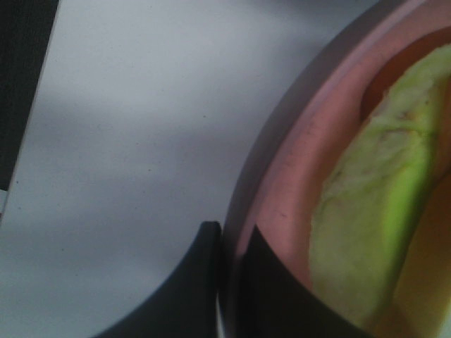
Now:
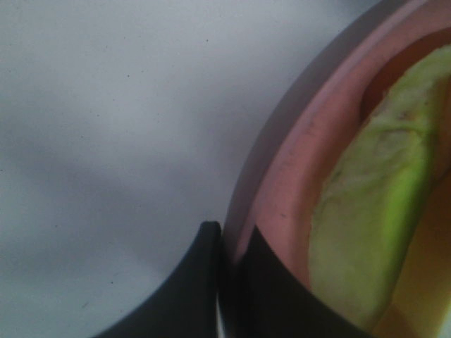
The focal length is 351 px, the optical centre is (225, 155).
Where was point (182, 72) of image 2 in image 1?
[194, 151]
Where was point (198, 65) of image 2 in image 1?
[204, 141]
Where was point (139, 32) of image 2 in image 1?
[149, 138]
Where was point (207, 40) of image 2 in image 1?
[205, 119]
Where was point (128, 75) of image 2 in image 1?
[152, 174]
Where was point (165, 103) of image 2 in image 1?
[188, 180]
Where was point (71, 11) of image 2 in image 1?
[92, 148]
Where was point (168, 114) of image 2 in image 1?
[193, 188]
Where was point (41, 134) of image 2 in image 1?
[101, 244]
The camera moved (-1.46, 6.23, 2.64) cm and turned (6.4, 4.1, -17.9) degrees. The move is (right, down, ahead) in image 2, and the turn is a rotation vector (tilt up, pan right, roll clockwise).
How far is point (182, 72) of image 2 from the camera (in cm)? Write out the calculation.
Match in image 1: (194, 151)
Lens distortion: small
Without the rotation = (194, 151) rotated by (-6.4, -4.1, 17.9) degrees = (165, 176)
Shift in y = 176 - 72 = 104 px
Pixels from centre = 176 - 155 = 21 px
Depth = (focal length * move down - pixels from centre * move ahead) / shift = (351 * 6.23 - 21 * 2.64) / 104 = (2186.73 - 55.44) / 104 = 2131.29 / 104 = 20.5 cm
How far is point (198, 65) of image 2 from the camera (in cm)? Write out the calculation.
Match in image 1: (204, 141)
Lens distortion: small
Without the rotation = (204, 141) rotated by (-6.4, -4.1, 17.9) degrees = (178, 170)
Shift in y = 170 - 65 = 105 px
Pixels from centre = 170 - 155 = 15 px
Depth = (focal length * move down - pixels from centre * move ahead) / shift = (351 * 6.23 - 15 * 2.64) / 105 = (2186.73 - 39.6) / 105 = 2147.13 / 105 = 20.4 cm
